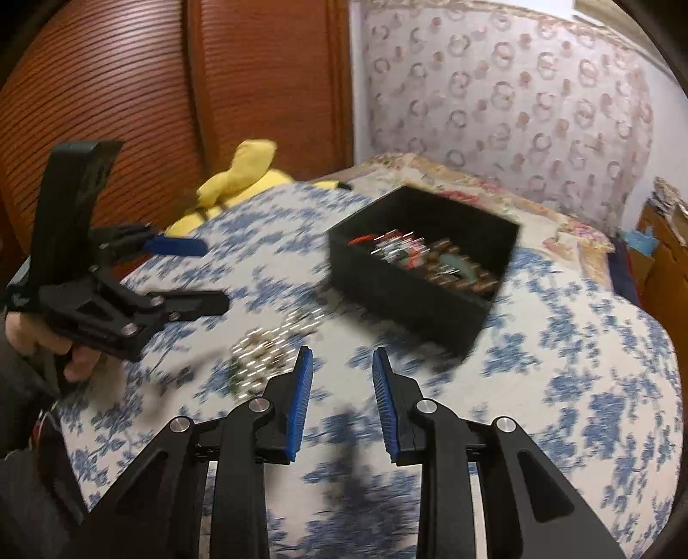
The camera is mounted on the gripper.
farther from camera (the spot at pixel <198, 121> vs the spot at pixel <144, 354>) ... the spot at pixel <198, 121>
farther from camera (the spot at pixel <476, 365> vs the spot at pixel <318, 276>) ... the spot at pixel <318, 276>
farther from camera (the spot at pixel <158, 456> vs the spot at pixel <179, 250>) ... the spot at pixel <179, 250>
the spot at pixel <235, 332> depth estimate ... 0.200 meters
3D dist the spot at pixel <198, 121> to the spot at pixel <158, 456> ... 0.944 meters
